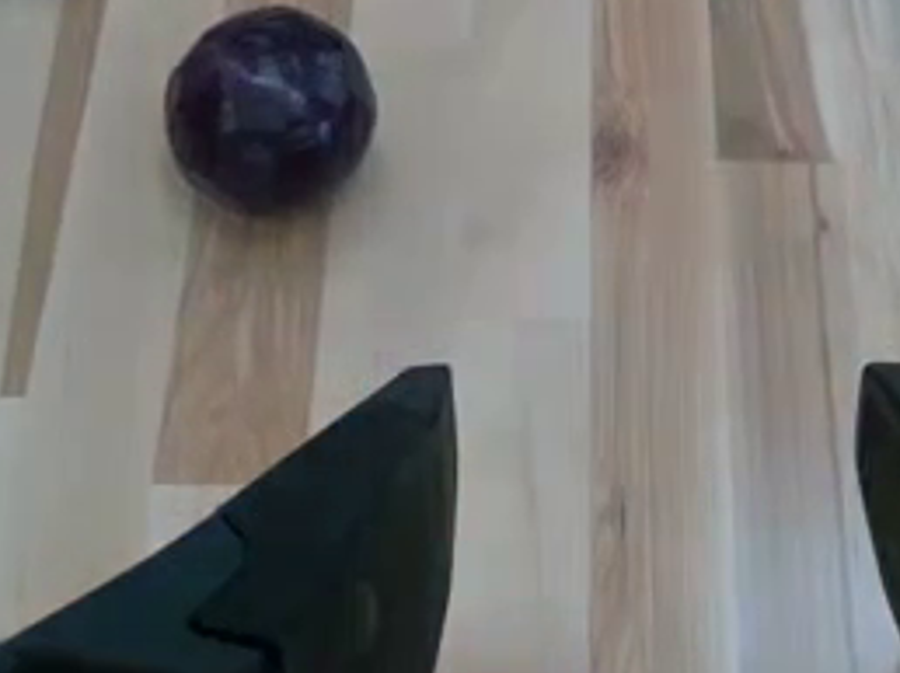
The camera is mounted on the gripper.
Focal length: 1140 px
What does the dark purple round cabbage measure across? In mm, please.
63
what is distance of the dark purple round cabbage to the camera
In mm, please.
338
